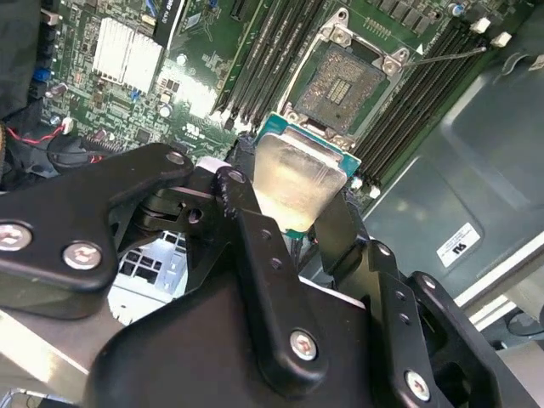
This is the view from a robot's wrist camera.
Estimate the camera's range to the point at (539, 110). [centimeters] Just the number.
20.7
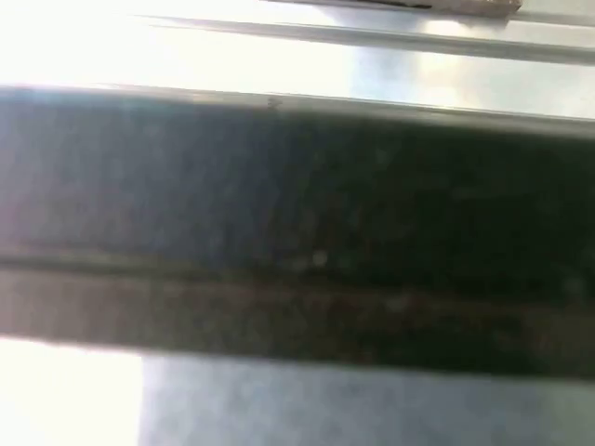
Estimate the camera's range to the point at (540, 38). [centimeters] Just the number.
19.8
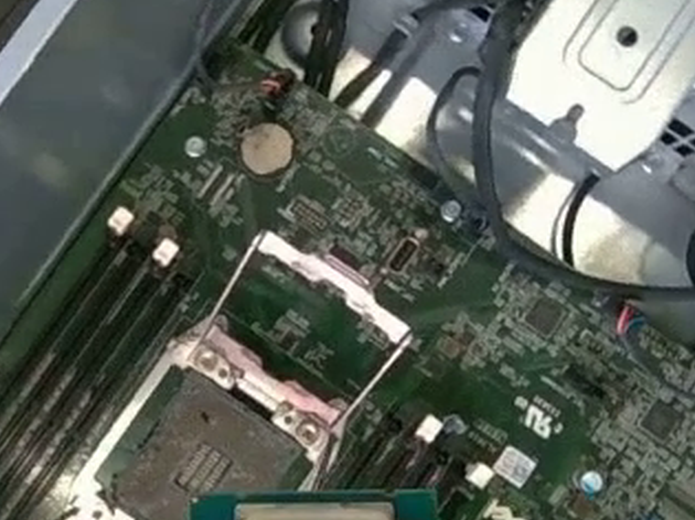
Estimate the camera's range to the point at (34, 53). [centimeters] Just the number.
18.6
